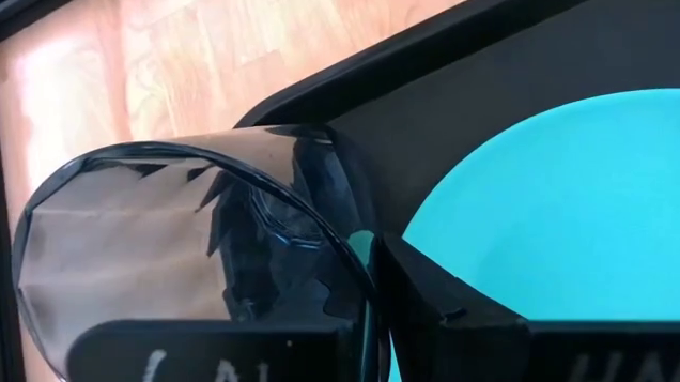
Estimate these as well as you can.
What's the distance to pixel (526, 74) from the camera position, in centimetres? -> 18.4 centimetres
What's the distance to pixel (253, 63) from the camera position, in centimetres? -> 23.1 centimetres
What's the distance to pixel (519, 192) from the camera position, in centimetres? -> 17.2 centimetres
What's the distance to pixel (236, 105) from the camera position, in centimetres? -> 23.0 centimetres
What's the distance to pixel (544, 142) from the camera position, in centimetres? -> 17.0 centimetres
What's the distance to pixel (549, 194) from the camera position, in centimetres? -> 17.0 centimetres
